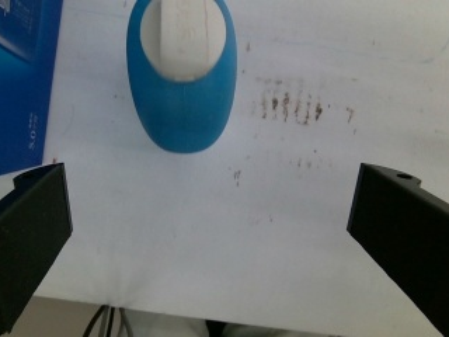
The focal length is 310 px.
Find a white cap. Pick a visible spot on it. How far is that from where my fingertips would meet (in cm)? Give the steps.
Where the fingertips would meet: at (208, 188), depth ≈ 11.4 cm
White cap: at (183, 24), depth ≈ 11.1 cm
Forward = object depth - fingertip depth = 11.1 - 11.4 = -0.3 cm
Right of the fingertips ≈ -0.9 cm
Down from the fingertips ≈ -6.0 cm
Distance = √(forward² + right² + down²) = √((-0.3)² + (-0.9)² + (-6.0)²) = 6.1 cm
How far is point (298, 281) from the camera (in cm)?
33.0
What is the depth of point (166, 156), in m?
0.310
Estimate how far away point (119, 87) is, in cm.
30.1
